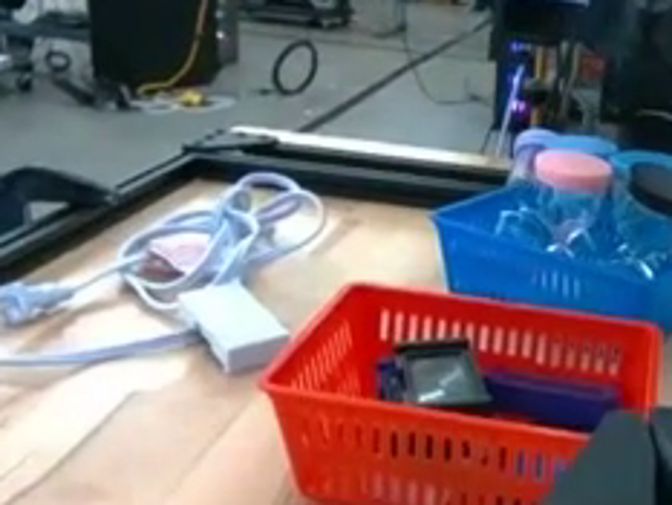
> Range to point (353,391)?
approx. 44.8 cm
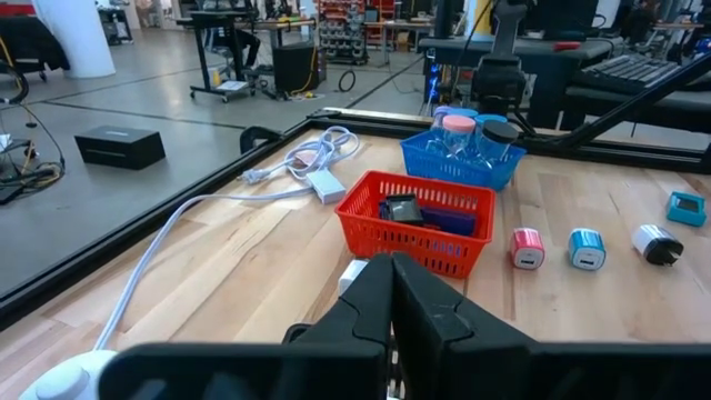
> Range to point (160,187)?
approx. 248.0 cm
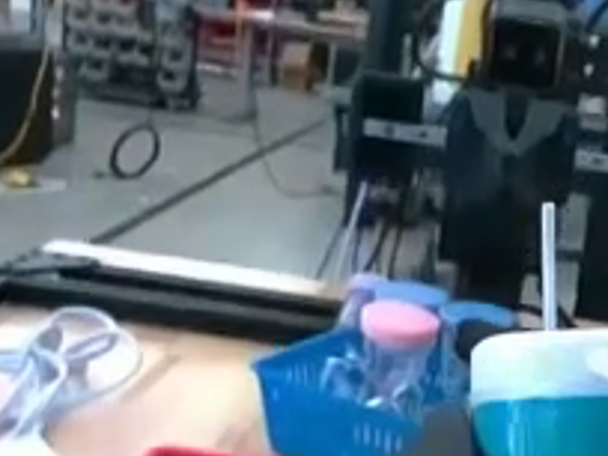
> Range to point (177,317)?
approx. 78.2 cm
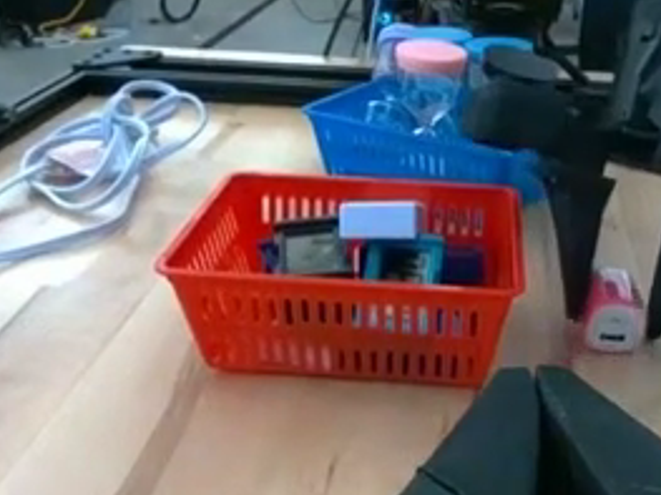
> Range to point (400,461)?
approx. 32.1 cm
